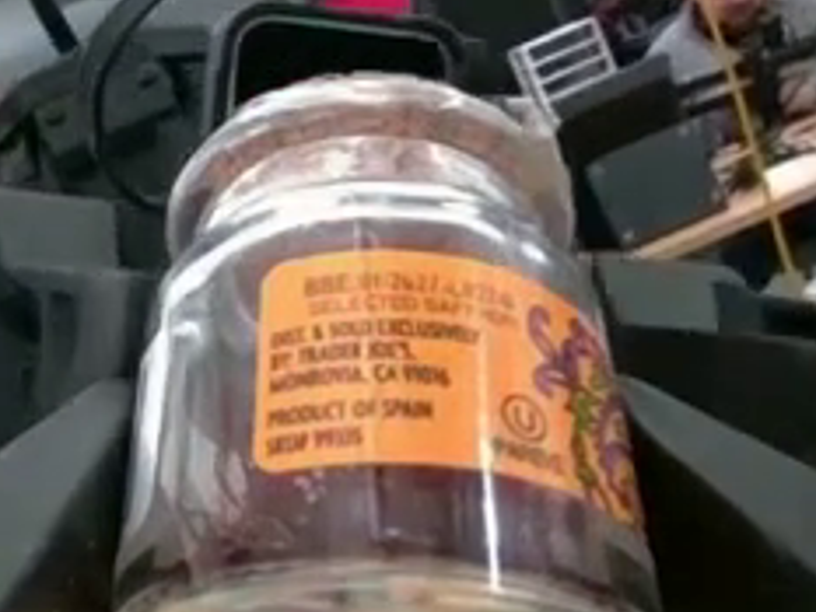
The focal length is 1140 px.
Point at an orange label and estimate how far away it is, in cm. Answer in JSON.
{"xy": [432, 365], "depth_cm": 7.9}
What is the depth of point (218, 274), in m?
0.089
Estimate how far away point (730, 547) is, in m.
0.076
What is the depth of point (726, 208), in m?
2.139
